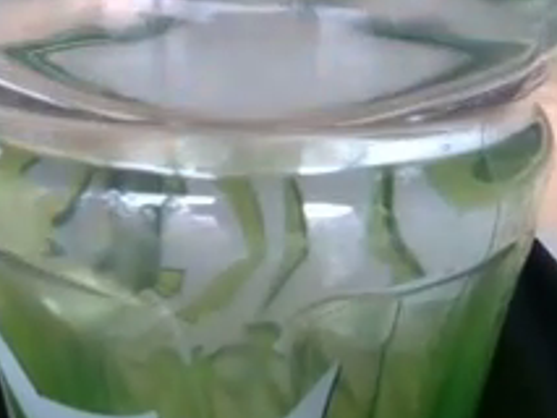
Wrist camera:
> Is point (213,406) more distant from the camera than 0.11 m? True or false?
false
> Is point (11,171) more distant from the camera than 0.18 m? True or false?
false
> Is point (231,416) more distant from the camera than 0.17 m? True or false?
false
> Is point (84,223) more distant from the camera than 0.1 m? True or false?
false
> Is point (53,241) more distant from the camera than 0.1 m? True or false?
false
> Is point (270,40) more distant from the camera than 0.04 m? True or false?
true
